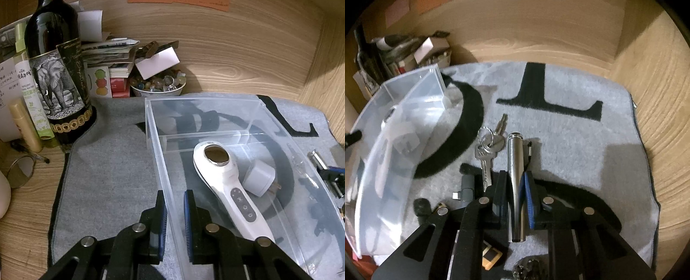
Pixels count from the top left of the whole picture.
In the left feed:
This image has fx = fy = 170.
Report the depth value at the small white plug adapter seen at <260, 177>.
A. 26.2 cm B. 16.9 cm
B
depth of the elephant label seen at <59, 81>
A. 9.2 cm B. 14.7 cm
B
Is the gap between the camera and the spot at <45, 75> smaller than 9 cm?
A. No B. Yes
A
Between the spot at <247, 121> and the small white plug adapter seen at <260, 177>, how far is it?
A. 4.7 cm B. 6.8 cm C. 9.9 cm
C
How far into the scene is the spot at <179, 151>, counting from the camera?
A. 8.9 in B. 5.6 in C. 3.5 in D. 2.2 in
A
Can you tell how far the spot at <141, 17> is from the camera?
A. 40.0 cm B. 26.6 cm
B
